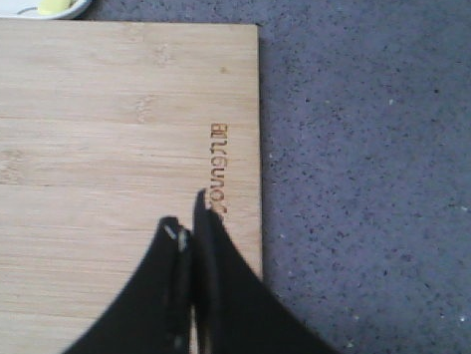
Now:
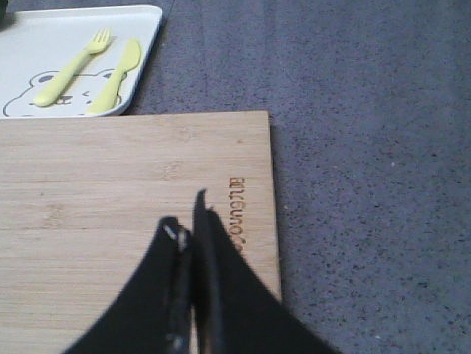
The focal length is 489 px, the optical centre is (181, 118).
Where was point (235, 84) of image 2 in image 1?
out of view
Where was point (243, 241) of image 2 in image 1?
[224, 210]
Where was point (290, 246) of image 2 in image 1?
[273, 206]
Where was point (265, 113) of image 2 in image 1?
[254, 29]
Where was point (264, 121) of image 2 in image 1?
[253, 41]
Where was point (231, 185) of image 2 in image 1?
[213, 134]
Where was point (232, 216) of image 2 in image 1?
[213, 177]
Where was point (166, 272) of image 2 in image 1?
on the gripper
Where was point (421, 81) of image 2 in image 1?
out of view
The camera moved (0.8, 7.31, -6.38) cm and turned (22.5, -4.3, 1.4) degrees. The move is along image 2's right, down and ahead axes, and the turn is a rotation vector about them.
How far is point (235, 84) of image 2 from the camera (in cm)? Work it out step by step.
In image 1: out of view, so can't triangulate
Estimated depth ≈ 47.0 cm
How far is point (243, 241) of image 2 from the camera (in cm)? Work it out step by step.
In image 1: (224, 210)
Lens distortion: small
Without the rotation = (224, 210) rotated by (-22.5, 4.3, -1.4) degrees = (278, 438)
Shift in y = 438 − 241 = 197 px
Pixels from centre = 438 − 118 = 320 px
Depth = (focal length × move down − pixels from centre × move ahead) ÷ shift = (489 × 7.31 − 320 × (-6.38)) ÷ 197 = (3574.59 − (-2041.6)) ÷ 197 = 5616.19 ÷ 197 = 28.5 cm
